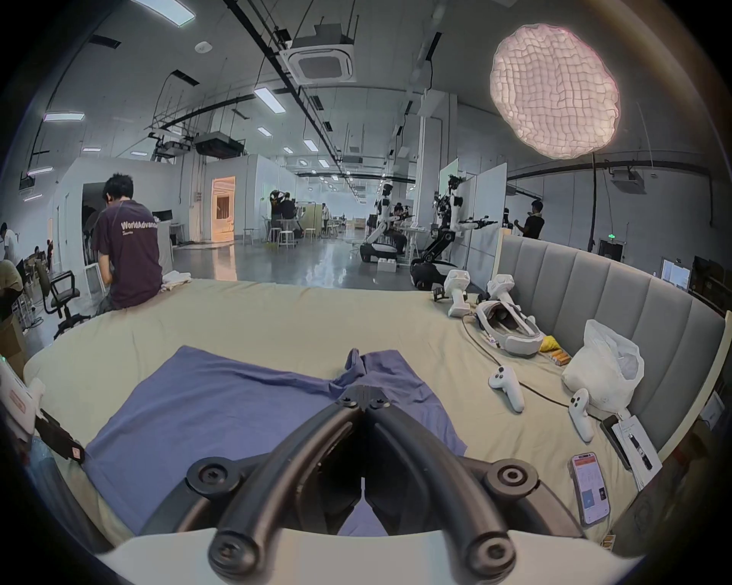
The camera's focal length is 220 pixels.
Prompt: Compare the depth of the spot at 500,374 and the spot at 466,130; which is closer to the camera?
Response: the spot at 500,374

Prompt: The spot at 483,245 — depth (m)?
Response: about 2.73 m

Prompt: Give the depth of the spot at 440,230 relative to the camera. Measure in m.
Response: about 2.57 m

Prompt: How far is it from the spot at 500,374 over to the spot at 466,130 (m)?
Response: about 7.48 m

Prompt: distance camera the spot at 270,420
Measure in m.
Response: about 0.31 m

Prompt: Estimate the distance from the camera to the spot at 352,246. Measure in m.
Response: about 5.67 m

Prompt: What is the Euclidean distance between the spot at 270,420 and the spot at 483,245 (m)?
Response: about 3.16 m

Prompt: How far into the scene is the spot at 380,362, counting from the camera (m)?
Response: about 0.47 m

